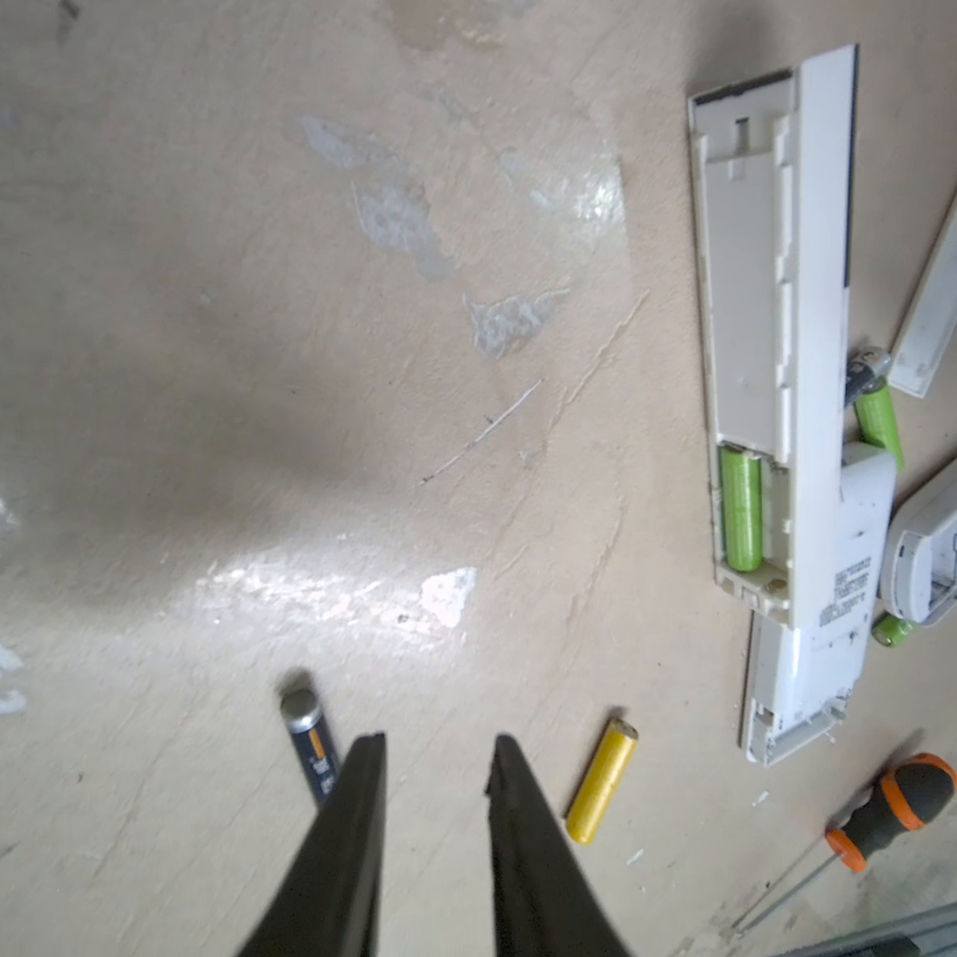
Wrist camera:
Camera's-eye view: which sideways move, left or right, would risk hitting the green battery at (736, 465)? right
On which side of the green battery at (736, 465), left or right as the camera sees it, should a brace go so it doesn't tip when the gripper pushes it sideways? right
